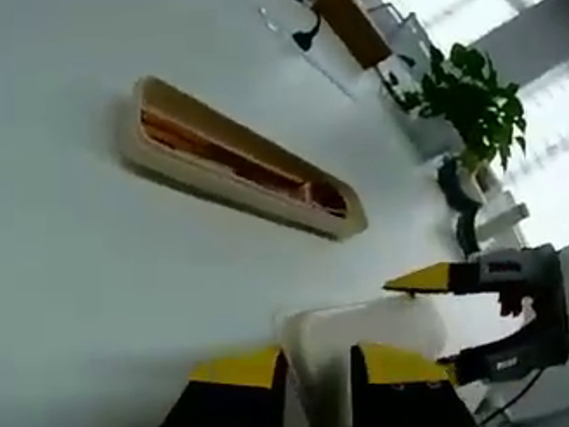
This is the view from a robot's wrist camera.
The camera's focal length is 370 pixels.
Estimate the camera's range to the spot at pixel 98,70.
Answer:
It's roughly 19.1 cm from the lens.
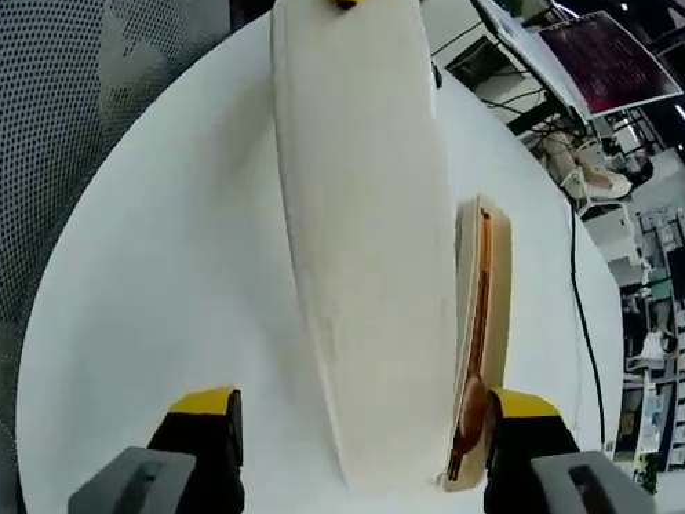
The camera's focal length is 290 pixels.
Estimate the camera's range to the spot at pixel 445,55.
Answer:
It's roughly 147.9 cm from the lens.
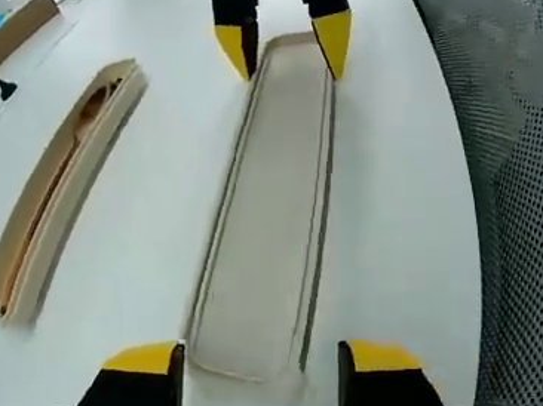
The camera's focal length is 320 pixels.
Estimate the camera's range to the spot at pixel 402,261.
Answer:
It's roughly 13.2 cm from the lens.
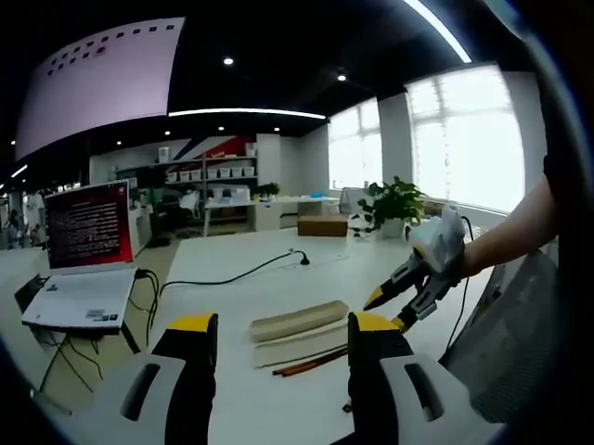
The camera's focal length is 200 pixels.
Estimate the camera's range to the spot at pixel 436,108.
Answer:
It's roughly 169.5 cm from the lens.
